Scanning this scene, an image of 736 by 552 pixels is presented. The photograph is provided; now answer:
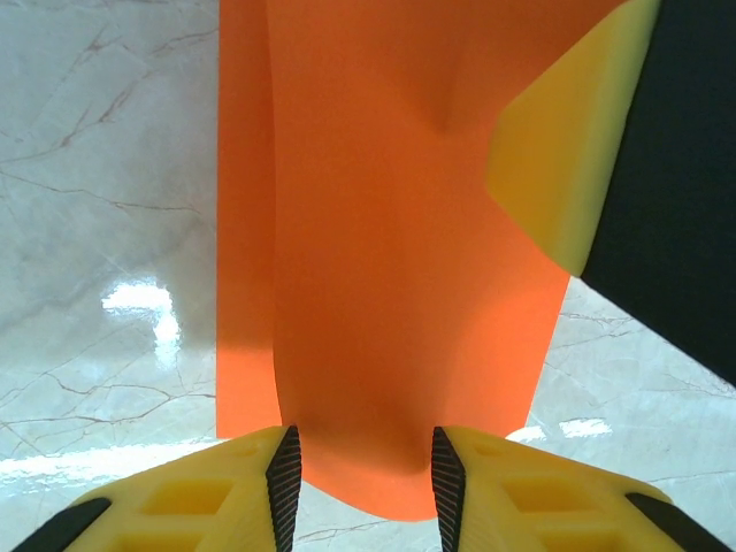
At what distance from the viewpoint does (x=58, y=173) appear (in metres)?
0.087

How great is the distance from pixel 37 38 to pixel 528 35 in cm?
9.5

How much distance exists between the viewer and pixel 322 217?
0.102m

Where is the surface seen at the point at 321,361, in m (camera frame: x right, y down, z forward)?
(-0.010, 0.022, 0.117)

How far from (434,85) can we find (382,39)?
0.014 meters

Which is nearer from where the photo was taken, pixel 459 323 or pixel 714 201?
pixel 714 201

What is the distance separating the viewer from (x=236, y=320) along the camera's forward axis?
109 mm

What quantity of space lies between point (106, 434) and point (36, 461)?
1.8 cm

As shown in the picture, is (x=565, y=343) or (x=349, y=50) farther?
(x=565, y=343)

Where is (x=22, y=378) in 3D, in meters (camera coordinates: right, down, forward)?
(-0.078, 0.023, 0.103)

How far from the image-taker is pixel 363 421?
0.126 metres

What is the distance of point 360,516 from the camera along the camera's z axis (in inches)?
5.97

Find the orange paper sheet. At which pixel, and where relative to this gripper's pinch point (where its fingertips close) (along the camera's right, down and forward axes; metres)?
(390, 253), offset (0.006, -0.041, 0.016)

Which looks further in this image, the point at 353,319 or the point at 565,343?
the point at 565,343

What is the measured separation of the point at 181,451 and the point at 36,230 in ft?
0.220

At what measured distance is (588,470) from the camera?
69mm

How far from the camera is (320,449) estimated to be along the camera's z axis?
126 mm

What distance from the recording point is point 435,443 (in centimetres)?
8.9
